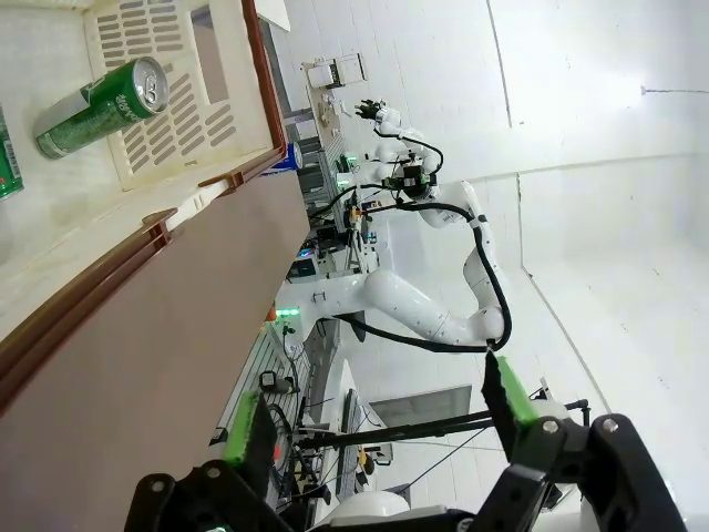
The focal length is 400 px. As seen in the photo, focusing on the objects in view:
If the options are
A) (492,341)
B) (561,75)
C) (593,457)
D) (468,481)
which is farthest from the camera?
(561,75)

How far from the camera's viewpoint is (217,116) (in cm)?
36.9

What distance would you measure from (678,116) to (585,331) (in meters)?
3.007

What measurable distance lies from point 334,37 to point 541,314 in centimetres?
376.8

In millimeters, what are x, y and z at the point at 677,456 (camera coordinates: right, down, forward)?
(2331, 1332, 2008)

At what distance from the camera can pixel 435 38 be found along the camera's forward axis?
3.753 meters

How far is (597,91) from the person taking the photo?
12.001 feet

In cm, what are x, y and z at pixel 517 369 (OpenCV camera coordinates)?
(149.5, 89.7, 344.1)

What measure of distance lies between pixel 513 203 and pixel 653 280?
1.950 m

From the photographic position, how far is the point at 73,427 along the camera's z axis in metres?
0.281

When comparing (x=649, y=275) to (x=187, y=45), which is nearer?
(x=187, y=45)

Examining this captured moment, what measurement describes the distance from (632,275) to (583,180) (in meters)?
1.281

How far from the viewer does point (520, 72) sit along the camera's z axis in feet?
12.376

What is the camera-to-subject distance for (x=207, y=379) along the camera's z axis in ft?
1.759

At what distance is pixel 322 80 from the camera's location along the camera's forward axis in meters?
2.505

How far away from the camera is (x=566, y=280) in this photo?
14.163 feet

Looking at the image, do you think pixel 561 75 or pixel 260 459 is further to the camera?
pixel 561 75

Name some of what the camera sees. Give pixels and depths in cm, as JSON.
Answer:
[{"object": "green can", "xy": [102, 109], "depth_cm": 25.4}, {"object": "basket", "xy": [188, 99], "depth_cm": 36.2}]
